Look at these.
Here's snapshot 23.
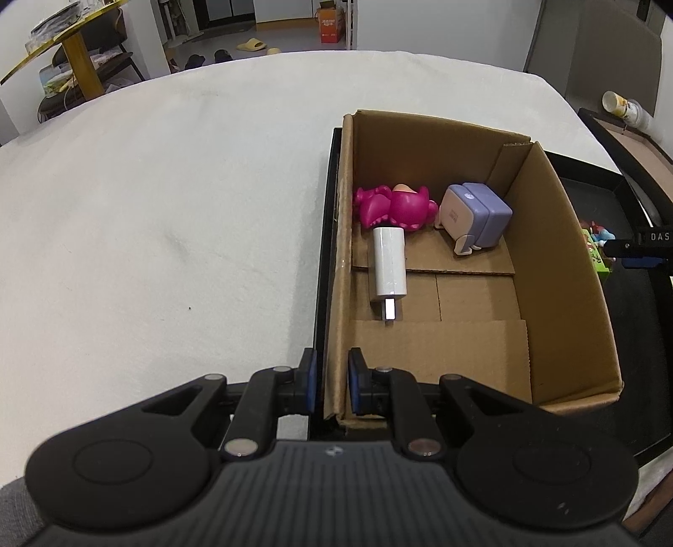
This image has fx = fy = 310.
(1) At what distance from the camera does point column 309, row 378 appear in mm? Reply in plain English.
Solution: Point column 309, row 378 sits about 111 mm away.
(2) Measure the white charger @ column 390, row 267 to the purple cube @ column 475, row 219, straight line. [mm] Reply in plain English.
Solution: I'd say 80 mm.
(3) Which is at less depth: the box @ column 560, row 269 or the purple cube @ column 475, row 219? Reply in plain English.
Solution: The box, it seems.
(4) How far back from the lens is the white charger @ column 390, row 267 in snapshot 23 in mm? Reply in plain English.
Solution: Its depth is about 204 mm.
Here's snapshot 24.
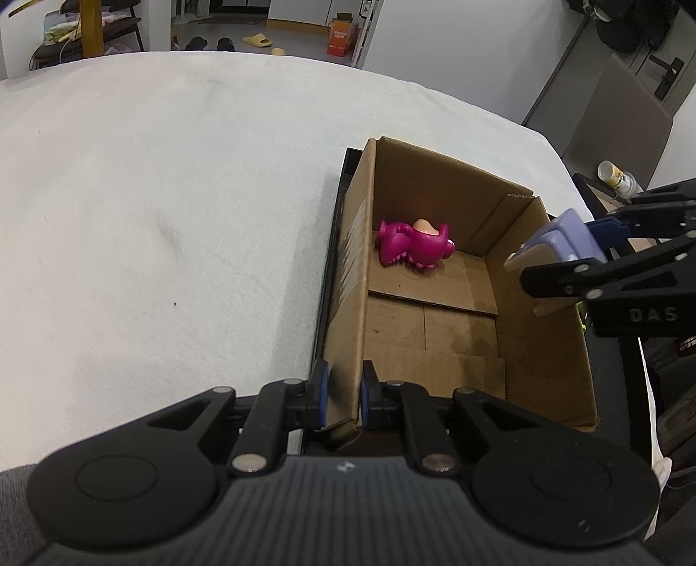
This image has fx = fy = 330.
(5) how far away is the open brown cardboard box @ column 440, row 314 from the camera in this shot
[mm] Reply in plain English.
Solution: Approximately 269 mm.
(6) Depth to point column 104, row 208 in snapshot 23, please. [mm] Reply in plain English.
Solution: 317 mm.
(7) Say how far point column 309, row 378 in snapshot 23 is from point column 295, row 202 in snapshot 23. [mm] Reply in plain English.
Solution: roughly 220 mm
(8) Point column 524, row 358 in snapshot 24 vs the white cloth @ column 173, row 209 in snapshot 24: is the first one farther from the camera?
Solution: nope
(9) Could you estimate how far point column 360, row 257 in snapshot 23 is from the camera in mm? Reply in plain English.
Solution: Somewhere near 248 mm.
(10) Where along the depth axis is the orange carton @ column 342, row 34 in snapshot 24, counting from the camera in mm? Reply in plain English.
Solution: It's 1613 mm away.
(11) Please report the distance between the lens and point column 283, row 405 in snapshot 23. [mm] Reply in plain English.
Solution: Around 98 mm.
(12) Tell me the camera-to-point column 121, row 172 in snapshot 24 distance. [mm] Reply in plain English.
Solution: Its depth is about 284 mm.
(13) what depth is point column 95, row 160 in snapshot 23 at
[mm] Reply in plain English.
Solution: Depth: 384 mm.
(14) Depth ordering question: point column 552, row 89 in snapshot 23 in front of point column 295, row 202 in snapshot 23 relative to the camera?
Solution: nope
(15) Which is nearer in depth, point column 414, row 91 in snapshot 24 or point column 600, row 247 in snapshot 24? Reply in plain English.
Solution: It looks like point column 600, row 247 in snapshot 24 is nearer.
